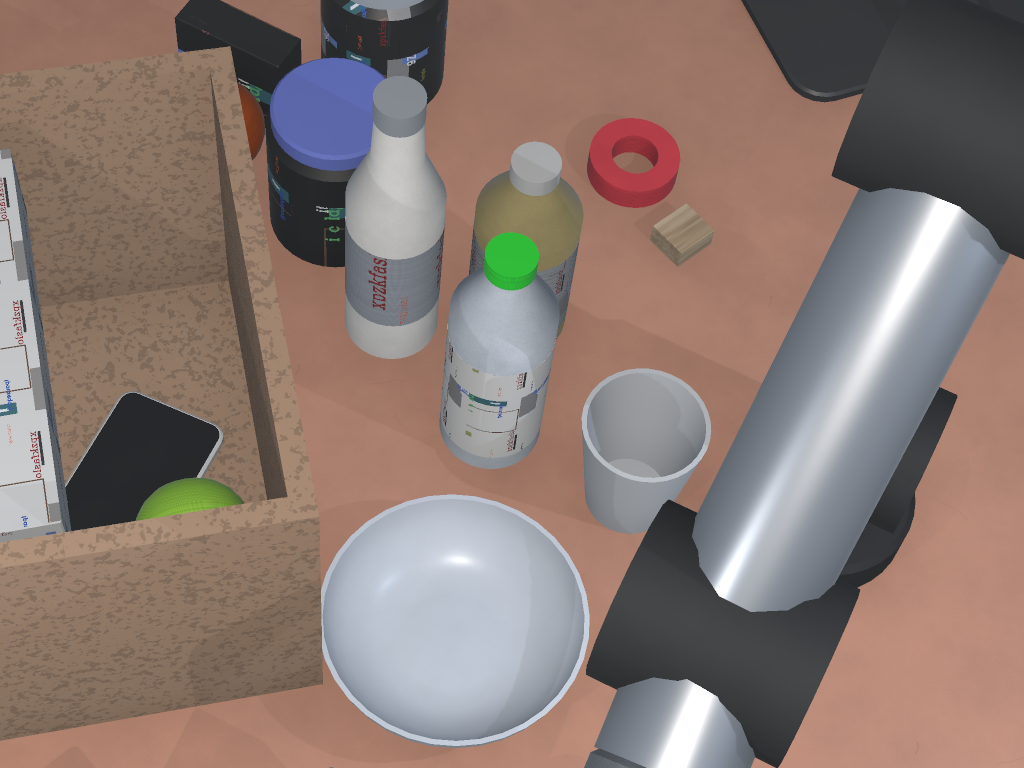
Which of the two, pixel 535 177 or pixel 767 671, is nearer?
pixel 767 671

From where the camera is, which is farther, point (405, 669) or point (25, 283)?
point (405, 669)

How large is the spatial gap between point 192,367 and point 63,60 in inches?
10.56

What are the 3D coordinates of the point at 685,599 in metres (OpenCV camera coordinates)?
(0.076, 0.094, 0.872)

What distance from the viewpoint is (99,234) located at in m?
1.232

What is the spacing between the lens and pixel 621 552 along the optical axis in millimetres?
1231

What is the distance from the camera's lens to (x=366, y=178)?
3.788 ft

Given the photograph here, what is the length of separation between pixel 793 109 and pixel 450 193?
256 mm

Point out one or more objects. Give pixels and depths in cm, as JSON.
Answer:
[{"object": "cup", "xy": [640, 443], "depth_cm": 124.6}]

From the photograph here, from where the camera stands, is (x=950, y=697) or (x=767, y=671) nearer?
(x=767, y=671)

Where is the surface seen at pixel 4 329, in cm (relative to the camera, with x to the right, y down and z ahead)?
(-26.6, -2.9, 105.1)

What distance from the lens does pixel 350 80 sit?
1248mm

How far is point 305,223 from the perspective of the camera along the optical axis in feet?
4.189

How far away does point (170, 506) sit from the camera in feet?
3.762

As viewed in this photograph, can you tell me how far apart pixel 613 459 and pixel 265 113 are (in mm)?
342

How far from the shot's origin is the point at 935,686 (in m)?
1.201

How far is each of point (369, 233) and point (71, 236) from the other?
7.65 inches

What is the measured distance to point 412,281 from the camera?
47.80 inches
